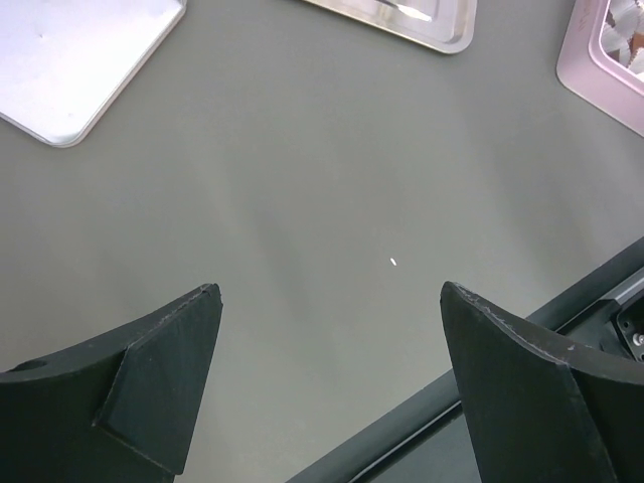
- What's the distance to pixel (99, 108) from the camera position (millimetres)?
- 322 millimetres
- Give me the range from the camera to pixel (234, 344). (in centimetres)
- 32.8 centimetres
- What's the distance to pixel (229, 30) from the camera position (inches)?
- 14.5 inches
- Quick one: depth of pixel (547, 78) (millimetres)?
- 466 millimetres
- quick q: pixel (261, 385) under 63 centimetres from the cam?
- Yes
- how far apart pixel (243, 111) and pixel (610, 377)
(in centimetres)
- 35.2 centimetres
